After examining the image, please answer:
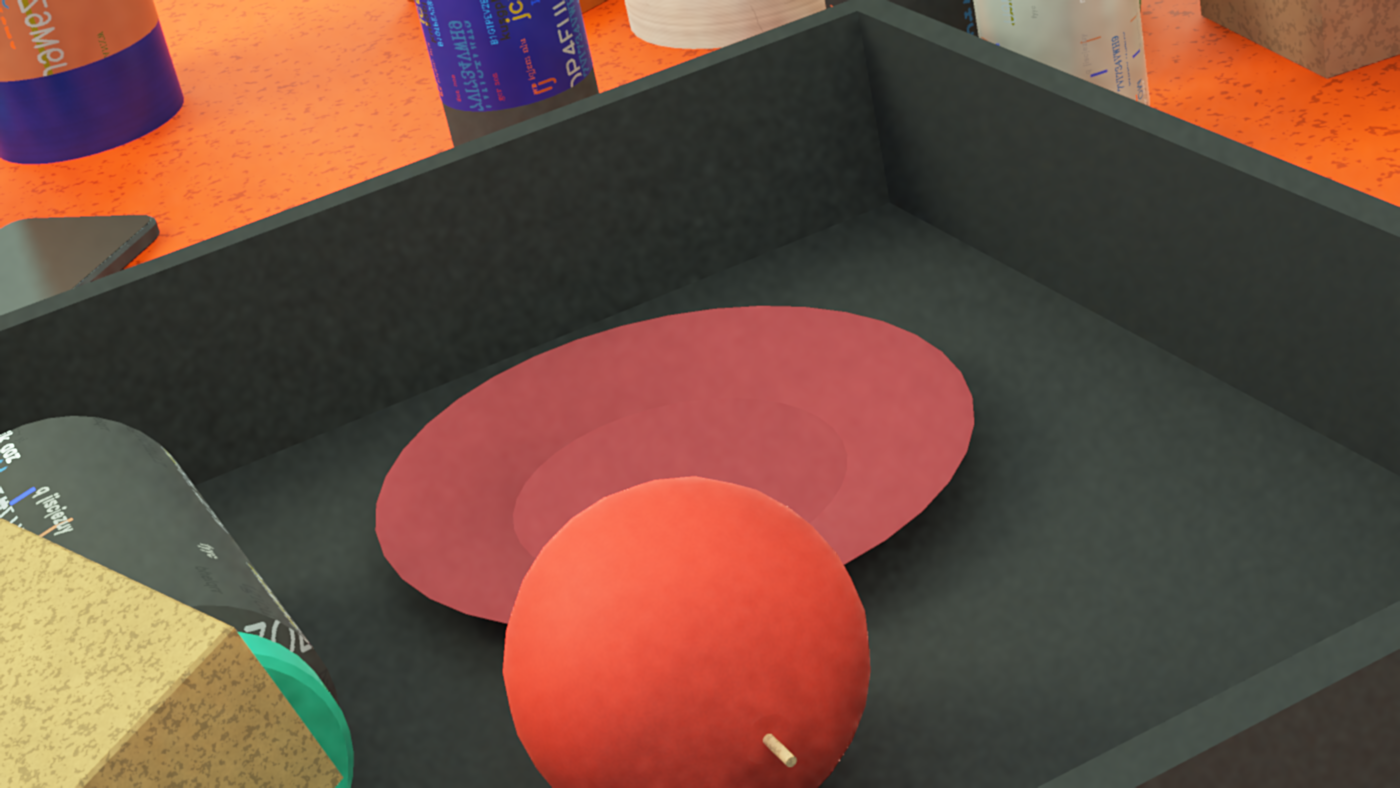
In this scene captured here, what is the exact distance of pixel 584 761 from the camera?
504 millimetres

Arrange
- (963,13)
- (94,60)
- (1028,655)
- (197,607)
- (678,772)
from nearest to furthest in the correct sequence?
(678,772), (197,607), (1028,655), (963,13), (94,60)

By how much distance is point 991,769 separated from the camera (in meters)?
0.544

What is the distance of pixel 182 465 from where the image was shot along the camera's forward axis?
0.739 metres

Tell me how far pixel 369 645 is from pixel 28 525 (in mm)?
103

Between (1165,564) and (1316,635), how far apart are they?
0.163ft

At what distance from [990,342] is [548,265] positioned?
5.92 inches

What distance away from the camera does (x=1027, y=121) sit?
72.0 centimetres

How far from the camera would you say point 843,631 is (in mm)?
513

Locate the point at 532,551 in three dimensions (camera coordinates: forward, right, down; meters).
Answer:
(0.661, -0.047, 0.044)

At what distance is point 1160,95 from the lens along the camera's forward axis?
0.872 meters

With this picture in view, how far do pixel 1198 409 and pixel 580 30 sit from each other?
321 millimetres

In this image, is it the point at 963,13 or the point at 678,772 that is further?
the point at 963,13

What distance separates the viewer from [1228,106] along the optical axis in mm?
851

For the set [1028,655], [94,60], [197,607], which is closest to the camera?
[197,607]

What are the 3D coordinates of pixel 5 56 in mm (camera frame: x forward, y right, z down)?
(1019, -301, -146)

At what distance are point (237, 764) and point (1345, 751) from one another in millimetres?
209

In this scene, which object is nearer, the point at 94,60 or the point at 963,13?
the point at 963,13

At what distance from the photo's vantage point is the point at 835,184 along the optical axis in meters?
0.815

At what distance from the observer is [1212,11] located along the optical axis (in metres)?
0.921

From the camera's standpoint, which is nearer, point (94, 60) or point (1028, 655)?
point (1028, 655)

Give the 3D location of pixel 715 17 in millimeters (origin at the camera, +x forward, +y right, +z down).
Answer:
(1000, 7, -160)

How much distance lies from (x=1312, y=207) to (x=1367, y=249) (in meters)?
0.021
